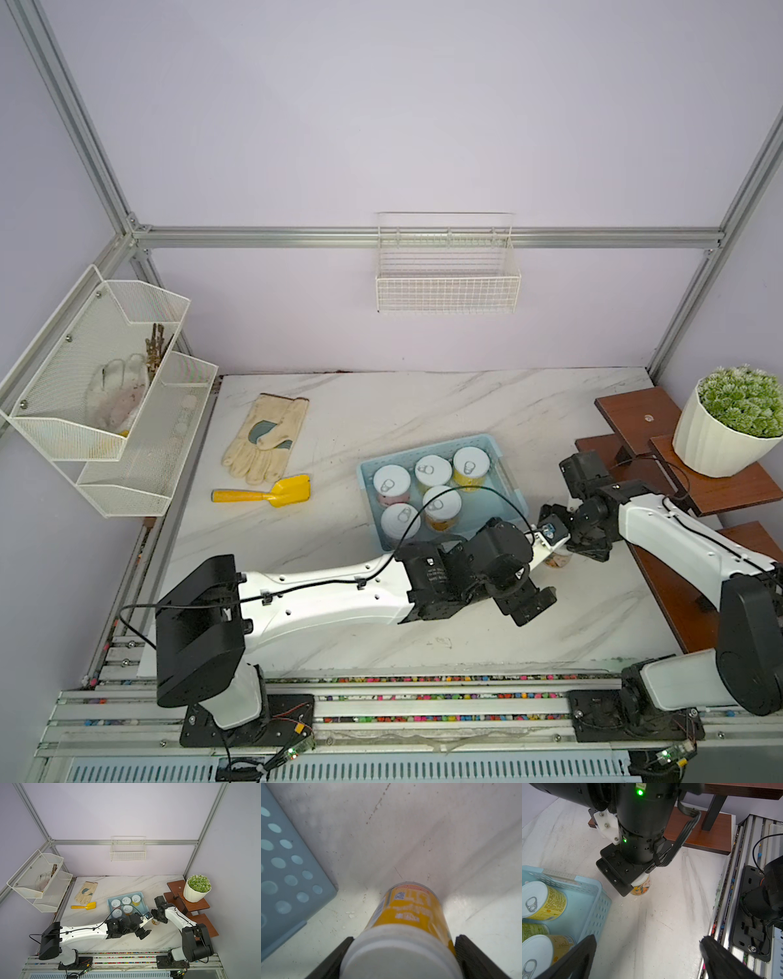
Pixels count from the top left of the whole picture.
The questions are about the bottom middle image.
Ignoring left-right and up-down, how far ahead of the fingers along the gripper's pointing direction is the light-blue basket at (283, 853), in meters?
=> It's 0.035 meters.
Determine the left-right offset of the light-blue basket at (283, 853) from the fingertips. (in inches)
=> Something like 3.9 inches to the left.
